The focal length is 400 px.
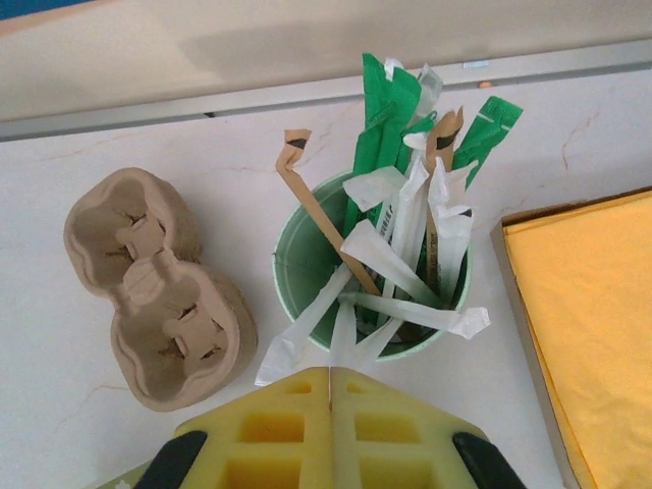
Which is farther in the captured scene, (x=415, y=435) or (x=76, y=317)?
(x=76, y=317)

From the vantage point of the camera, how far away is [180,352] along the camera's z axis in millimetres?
359

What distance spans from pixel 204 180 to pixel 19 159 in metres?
0.272

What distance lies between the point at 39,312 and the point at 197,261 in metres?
0.233

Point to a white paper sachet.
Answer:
(340, 337)

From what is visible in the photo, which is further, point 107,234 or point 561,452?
point 107,234

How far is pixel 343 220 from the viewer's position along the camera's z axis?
240mm

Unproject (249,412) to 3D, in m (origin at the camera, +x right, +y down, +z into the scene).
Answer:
(-0.013, 0.030, 0.071)

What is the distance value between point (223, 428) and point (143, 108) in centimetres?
50.2

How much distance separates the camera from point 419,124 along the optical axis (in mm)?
157

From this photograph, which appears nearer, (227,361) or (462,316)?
(462,316)

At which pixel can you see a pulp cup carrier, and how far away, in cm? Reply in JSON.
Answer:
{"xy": [153, 290], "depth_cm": 33.1}

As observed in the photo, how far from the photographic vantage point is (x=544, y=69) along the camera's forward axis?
37.3 centimetres

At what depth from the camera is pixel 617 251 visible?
28.2 centimetres

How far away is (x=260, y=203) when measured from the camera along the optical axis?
0.407 m

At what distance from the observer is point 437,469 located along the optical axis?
5.7 cm

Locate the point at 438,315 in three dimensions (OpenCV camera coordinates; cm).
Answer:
(5.3, 3.3, 18.4)

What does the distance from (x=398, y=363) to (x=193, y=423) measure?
0.989 ft

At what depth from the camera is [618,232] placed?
28.3cm
